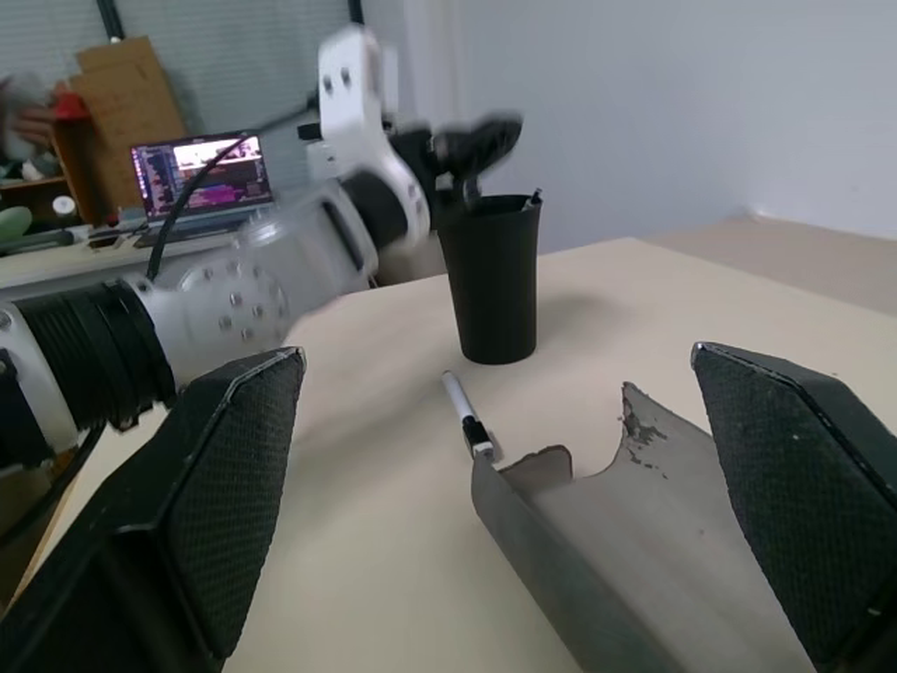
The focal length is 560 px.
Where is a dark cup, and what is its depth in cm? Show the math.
Pixel: (506, 295)
Endpoints: (449, 279), (536, 279)
Apparent size = 536 - 449 = 87 px
Actual size ~ 6.7 cm
Distance from the camera = focal length * actual size / apparent size = 560 * 6.7 / 87 = 43.1 cm
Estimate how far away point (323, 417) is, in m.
0.384
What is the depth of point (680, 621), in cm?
20.7
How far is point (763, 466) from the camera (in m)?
0.078
